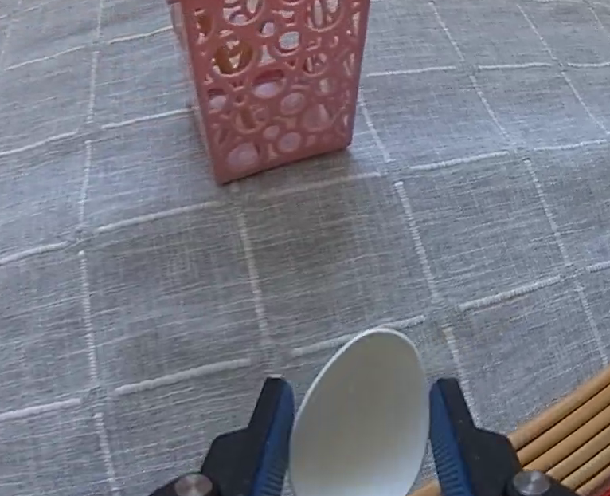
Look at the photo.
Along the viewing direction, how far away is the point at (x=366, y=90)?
25.4 cm
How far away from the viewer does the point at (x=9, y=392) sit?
17.4 cm
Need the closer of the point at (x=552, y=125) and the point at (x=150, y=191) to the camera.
the point at (x=150, y=191)
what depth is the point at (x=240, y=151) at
20.6 cm
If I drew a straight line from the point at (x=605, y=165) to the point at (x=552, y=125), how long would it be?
3.8 cm
